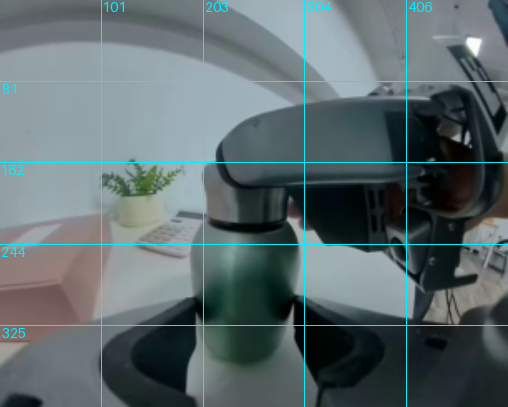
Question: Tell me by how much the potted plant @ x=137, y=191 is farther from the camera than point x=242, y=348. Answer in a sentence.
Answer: From the camera, the potted plant @ x=137, y=191 is more distant than point x=242, y=348 by 29.7 cm.

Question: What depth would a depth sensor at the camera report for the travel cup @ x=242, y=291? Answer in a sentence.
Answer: Along the camera's viewing axis, the travel cup @ x=242, y=291 is 6.8 cm out.

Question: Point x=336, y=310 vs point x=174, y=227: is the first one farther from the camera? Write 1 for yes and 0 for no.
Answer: 0

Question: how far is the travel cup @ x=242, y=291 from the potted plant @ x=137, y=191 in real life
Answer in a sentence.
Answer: The estimated distance from the travel cup @ x=242, y=291 to the potted plant @ x=137, y=191 is 43.6 cm.

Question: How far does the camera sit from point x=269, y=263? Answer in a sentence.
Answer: Measured from the camera, point x=269, y=263 is 7.0 cm away.

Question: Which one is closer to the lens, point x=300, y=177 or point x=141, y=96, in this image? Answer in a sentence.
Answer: Of point x=300, y=177 and point x=141, y=96, the shallower in depth is point x=300, y=177.

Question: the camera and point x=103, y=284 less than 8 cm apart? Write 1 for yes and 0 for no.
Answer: 0

